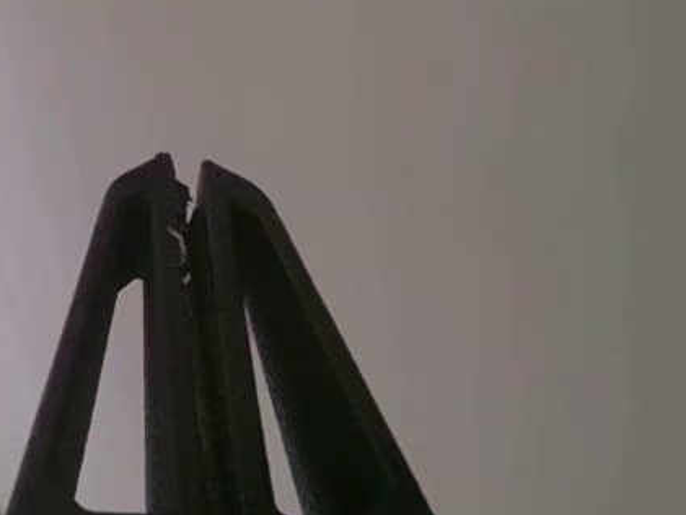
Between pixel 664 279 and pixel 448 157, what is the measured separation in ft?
0.52

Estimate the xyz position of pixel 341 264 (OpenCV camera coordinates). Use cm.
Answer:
(-0.4, 0.4, 67.9)

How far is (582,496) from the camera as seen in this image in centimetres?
77.4

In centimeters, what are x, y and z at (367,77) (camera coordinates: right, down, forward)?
(1.1, -10.5, 63.3)

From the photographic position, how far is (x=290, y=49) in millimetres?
621

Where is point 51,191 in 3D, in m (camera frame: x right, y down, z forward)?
(-0.179, -0.041, 0.633)

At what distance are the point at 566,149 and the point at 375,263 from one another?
0.421 ft

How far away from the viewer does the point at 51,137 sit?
24.39 inches

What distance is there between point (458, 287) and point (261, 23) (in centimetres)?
20.9

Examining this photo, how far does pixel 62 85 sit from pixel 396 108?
0.20 meters

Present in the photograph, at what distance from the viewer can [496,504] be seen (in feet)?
2.52

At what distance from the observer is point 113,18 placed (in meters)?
0.60

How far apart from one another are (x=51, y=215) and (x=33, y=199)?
0.01 m

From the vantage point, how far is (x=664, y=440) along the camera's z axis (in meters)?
0.76

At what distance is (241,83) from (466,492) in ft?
1.07

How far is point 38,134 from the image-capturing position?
61.8cm

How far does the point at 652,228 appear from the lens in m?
0.70

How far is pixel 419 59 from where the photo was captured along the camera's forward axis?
0.64 m
